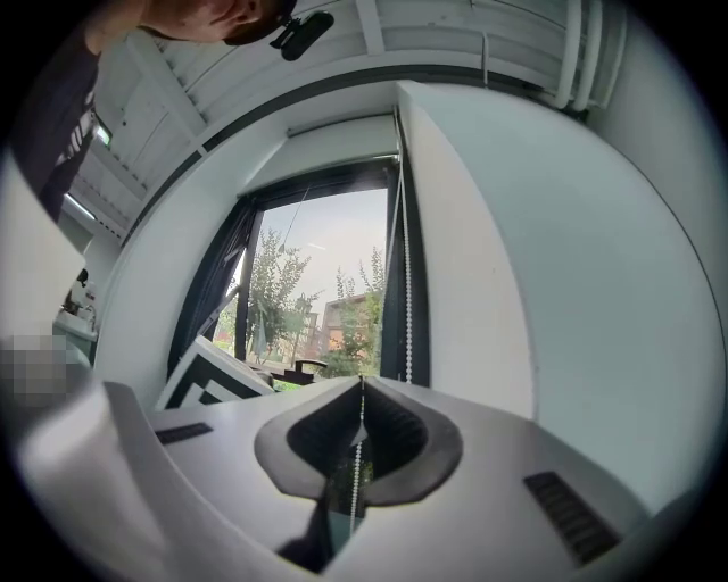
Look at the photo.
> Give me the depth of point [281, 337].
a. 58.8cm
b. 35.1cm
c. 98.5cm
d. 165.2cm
a
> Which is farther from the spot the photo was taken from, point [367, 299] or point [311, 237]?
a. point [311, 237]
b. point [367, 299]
a
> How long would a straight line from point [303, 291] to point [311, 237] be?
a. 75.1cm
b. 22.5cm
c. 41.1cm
b
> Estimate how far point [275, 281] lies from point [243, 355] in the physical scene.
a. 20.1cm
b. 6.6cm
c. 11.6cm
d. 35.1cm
d
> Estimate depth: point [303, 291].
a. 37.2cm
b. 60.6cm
b
